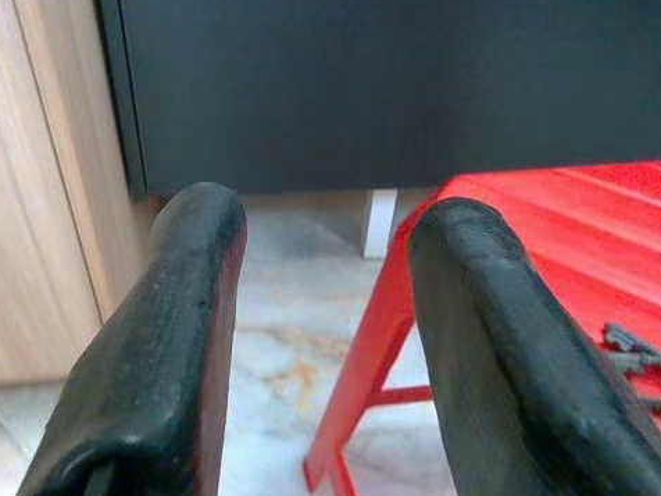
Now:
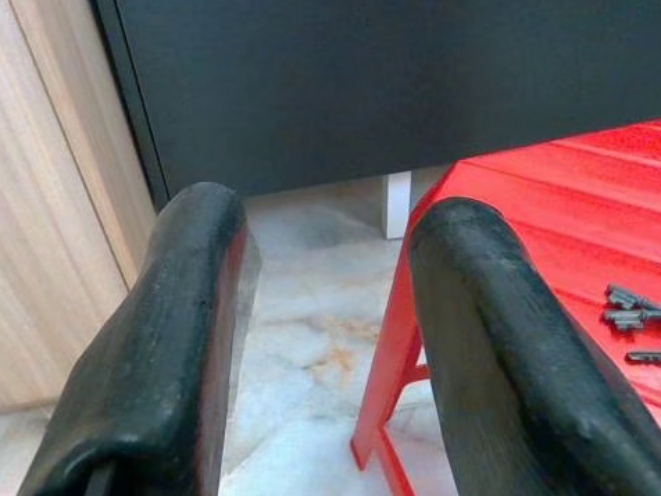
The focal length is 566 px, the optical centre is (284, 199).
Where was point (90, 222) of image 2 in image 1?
[57, 198]
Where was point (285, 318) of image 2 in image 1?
[250, 326]
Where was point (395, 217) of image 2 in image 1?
[374, 235]
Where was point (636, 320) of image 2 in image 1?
[635, 364]
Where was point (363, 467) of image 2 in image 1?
[313, 490]
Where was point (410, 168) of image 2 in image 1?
[398, 185]
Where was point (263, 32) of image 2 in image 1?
[265, 24]
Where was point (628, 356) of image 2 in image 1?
hidden
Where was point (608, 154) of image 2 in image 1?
[611, 189]
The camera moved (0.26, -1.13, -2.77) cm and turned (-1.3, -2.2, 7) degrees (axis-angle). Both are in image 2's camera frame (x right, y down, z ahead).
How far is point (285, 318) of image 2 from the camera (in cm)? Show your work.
In image 1: (250, 326)
Lens distortion: small
Without the rotation = (250, 326) rotated by (1.3, 2.2, -7) degrees = (287, 314)
Parallax in y = 314 − 318 = -4 px, too small to triangulate
Estimated depth ≈ 86.4 cm
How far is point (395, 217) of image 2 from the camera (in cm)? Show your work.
In image 1: (374, 235)
Lens distortion: small
Without the rotation = (374, 235) rotated by (1.3, 2.2, -7) degrees = (399, 210)
Parallax in y = 210 − 217 = -7 px, too small to triangulate
Estimated depth ≈ 93.3 cm
